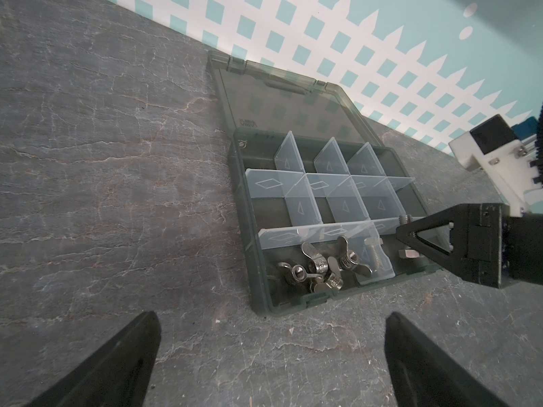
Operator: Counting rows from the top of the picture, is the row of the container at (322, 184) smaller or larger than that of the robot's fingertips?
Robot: smaller
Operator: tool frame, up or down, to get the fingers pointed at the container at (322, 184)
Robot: down
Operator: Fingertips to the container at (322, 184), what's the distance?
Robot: 22.8 cm
